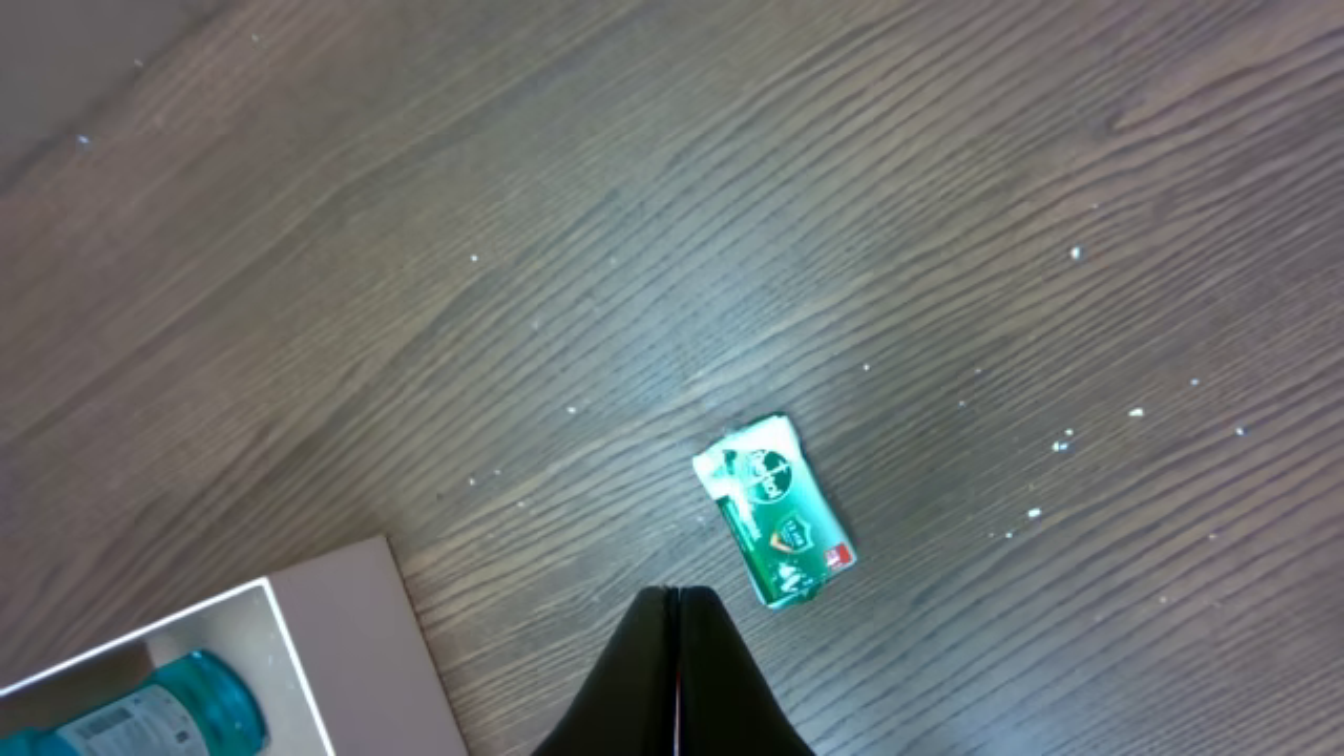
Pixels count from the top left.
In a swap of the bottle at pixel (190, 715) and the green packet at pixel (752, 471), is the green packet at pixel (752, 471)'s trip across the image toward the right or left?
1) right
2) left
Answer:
2)
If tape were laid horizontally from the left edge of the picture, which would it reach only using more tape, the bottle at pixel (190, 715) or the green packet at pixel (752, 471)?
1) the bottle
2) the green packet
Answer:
2)
